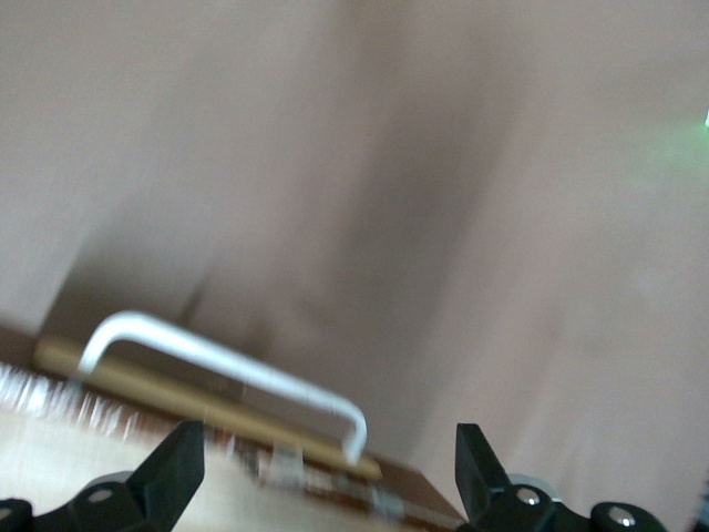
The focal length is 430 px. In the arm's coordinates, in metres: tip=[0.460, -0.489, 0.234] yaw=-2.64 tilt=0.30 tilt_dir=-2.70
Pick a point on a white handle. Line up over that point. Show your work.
White handle: pixel (139, 327)
Where the gripper would land: (268, 312)
Gap right in the image ≈ -0.085 m
Gap up in the image ≈ 0.024 m, after correcting for the viewing angle (in raw pixels, the point is below the landing spot)
Image right, in the arm's axes = (cos(yaw), sin(yaw)) = (cos(-2.64), sin(-2.64)) = (-0.877, -0.481)
Image up, in the arm's axes = (-sin(yaw), cos(yaw)) = (0.481, -0.877)
Move = gap right × image right + gap up × image up = -0.085 × (-0.877, -0.481) + 0.024 × (0.481, -0.877) = (0.086, 0.020) m
Goal = tip + move = (0.460, -0.489) + (0.086, 0.020) = (0.546, -0.469) m
Distance to move = √(0.086² + 0.020²) = 0.088 m
Lined up to begin with (within 0.02 m)? 0.088 ≥ 0.02, so no
